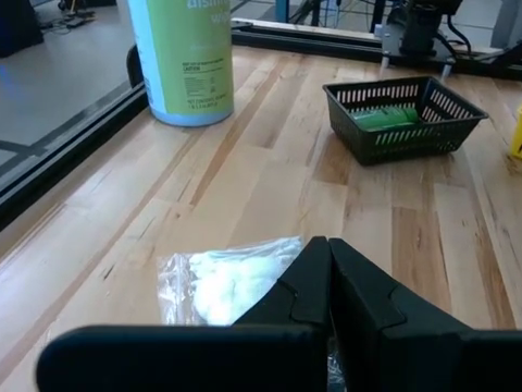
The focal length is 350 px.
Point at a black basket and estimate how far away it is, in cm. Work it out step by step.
Position in the image: (429, 137)
Opposite edges: (332, 126), (486, 113)
Size in the image = √((486 − 332)² + (126 − 113)²) = 155 px
Physical size ≈ 16.9 cm
Depth = focal length × physical size ÷ size in the image = 350 × 16.9 ÷ 155 = 38.2 cm
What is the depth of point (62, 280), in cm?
25.6
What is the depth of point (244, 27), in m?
0.707
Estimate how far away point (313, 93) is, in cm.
52.8
